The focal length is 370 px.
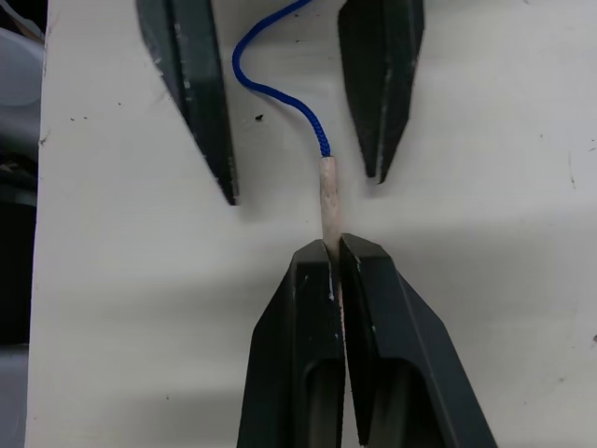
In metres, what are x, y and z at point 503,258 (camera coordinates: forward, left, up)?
(0.103, -0.058, -0.011)

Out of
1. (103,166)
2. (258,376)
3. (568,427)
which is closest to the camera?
(258,376)

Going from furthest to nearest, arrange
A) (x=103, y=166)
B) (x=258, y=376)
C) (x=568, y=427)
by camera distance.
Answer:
(x=103, y=166) > (x=568, y=427) > (x=258, y=376)

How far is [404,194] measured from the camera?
107mm

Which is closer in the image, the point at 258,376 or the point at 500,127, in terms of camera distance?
the point at 258,376

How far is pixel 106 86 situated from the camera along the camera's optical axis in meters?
0.120

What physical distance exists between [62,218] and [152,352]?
0.049 m

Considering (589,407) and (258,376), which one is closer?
(258,376)

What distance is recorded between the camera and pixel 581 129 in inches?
4.45

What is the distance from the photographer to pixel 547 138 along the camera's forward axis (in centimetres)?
11.2

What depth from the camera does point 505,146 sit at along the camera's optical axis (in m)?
0.111

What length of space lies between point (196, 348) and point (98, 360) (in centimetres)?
2.8

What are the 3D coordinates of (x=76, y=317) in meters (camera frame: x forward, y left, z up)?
(0.103, 0.063, -0.028)

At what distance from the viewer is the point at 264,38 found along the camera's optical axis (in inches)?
4.78

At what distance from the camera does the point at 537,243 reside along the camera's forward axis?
0.341ft

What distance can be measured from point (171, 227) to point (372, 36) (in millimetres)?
75

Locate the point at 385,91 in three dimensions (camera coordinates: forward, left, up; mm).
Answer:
(88, -21, 31)

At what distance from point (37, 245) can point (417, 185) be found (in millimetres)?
115

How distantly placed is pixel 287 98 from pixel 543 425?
0.376 feet

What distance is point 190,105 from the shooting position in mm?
79

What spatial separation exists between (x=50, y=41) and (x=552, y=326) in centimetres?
18.2

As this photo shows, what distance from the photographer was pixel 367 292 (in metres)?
0.069

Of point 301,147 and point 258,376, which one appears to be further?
point 301,147
